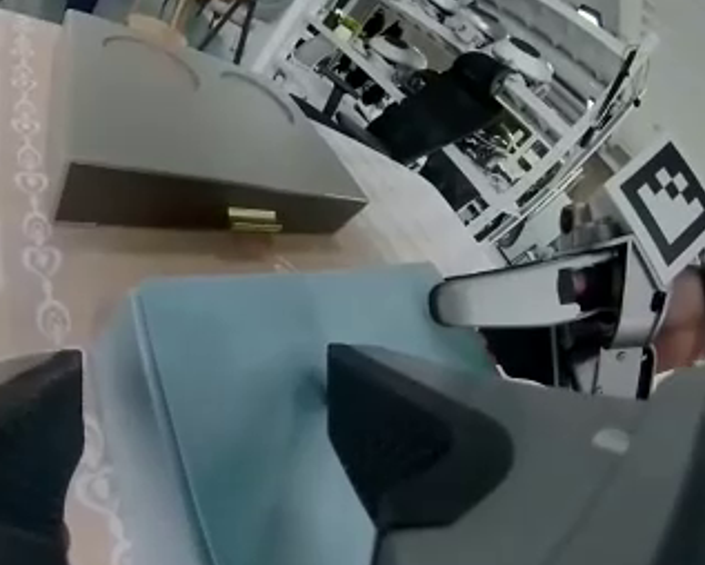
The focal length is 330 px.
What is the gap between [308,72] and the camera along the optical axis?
231.3cm

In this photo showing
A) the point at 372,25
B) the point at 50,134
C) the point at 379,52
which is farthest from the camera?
the point at 372,25

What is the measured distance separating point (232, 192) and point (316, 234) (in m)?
0.12

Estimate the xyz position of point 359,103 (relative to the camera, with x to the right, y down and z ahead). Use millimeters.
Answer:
(131, -1376, 2493)

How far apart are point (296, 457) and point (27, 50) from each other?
312 mm

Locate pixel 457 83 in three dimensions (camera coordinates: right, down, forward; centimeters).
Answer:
(47.1, -74.7, 126.3)

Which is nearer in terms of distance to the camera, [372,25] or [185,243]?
[185,243]

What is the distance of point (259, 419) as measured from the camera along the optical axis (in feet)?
0.36

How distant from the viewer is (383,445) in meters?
0.12

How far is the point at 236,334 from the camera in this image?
10.8 centimetres

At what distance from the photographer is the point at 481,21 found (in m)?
1.43

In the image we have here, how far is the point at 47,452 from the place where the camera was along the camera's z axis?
5.0cm

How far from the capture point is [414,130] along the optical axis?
1.28 metres

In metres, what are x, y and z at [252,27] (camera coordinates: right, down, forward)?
(-0.619, -1.922, 2.014)

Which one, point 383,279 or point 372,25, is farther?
point 372,25

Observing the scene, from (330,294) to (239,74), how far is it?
0.769ft

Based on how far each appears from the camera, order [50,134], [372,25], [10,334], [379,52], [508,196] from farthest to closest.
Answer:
[372,25] → [379,52] → [508,196] → [50,134] → [10,334]

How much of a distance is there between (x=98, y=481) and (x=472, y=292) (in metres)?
0.19

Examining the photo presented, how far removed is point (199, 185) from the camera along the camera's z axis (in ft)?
0.50

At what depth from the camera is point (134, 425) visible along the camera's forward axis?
0.295 ft

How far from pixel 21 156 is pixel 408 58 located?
85.79 inches

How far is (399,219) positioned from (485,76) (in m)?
0.99

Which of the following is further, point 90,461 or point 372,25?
point 372,25
